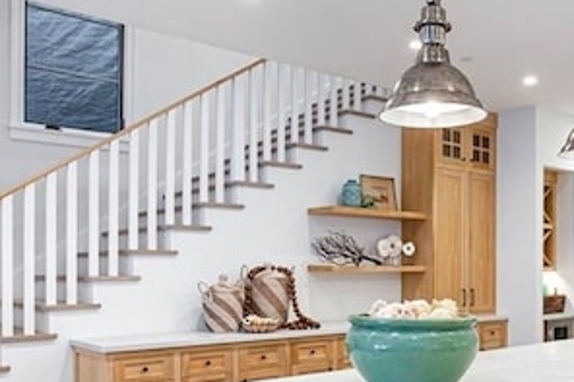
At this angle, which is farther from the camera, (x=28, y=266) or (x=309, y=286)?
(x=309, y=286)

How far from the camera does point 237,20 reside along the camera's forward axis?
14.8 feet

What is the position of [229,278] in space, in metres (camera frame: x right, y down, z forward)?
(-0.43, 0.69, 5.48)

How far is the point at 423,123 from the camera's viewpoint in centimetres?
293

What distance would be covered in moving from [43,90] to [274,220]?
2.15 m

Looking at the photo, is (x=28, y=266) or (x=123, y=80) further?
(x=123, y=80)

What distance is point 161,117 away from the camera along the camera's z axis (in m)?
5.42

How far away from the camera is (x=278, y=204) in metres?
5.80

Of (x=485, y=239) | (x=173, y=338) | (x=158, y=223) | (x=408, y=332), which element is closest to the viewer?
(x=408, y=332)

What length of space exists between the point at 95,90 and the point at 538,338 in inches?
177

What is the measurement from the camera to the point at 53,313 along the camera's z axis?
4680 millimetres

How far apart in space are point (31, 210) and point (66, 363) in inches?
39.5

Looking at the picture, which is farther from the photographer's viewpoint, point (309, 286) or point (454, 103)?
point (309, 286)

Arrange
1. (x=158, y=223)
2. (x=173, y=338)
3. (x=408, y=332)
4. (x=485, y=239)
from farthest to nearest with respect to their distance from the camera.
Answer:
(x=485, y=239)
(x=158, y=223)
(x=173, y=338)
(x=408, y=332)

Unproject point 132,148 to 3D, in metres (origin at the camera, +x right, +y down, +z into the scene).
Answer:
(-1.03, -0.27, 5.10)

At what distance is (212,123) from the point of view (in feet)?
21.9

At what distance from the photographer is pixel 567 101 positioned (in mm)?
6120

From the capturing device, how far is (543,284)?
20.8 ft

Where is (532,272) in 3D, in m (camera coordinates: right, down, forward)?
(2.32, 0.76, 6.19)

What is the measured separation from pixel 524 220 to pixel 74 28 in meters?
4.31

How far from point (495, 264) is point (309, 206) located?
2057mm

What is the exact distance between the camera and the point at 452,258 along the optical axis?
20.6ft

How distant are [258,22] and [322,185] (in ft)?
6.17
